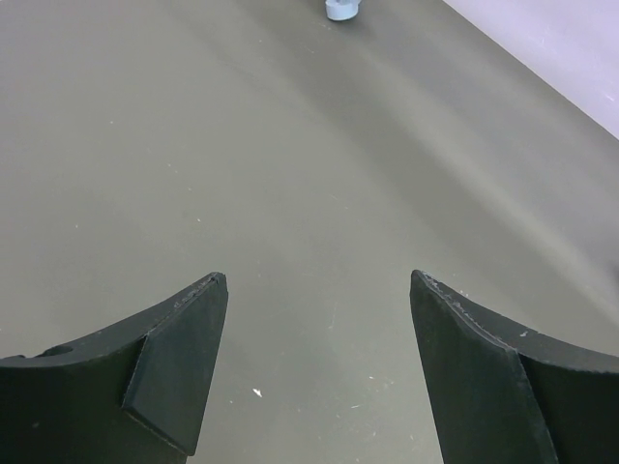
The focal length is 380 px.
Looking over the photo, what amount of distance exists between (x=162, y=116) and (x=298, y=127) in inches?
4.67

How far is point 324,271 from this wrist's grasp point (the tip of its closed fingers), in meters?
0.142

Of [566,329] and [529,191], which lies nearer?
[566,329]

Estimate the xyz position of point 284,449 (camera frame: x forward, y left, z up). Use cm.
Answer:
(22.9, 1.8, -13.2)

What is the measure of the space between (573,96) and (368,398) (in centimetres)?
51.2

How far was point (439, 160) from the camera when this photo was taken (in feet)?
1.234

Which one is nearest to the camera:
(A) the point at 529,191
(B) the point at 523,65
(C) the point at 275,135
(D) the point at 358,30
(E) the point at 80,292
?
(E) the point at 80,292

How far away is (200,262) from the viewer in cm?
27.0

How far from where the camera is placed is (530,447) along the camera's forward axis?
67 mm

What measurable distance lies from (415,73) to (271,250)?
0.286m

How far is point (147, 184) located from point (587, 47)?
556mm

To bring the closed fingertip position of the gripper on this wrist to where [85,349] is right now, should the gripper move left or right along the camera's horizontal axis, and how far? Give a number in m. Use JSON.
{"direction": "left", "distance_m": 0.046}

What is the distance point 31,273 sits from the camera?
0.239 metres

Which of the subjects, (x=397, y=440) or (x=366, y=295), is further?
(x=366, y=295)

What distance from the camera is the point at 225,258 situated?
0.276 m

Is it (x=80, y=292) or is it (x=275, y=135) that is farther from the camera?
(x=275, y=135)

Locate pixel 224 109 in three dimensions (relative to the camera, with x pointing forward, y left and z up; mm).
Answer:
(340, 81, 111)

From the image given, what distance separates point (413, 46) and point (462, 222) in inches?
9.59

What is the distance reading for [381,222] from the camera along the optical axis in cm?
32.4

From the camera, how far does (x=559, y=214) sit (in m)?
0.383

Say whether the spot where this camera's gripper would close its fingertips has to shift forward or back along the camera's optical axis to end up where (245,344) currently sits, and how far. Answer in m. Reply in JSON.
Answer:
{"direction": "forward", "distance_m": 0.103}

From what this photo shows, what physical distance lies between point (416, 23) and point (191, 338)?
50.7 cm

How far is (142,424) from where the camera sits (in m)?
0.079

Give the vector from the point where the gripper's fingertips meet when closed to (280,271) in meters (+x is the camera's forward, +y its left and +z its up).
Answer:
(0.133, 0.027, -0.010)

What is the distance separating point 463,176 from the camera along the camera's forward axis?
37.4cm

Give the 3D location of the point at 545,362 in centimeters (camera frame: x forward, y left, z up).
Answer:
(6.1, -3.8, -2.1)

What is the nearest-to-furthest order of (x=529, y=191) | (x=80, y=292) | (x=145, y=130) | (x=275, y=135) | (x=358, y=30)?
(x=80, y=292)
(x=145, y=130)
(x=275, y=135)
(x=529, y=191)
(x=358, y=30)
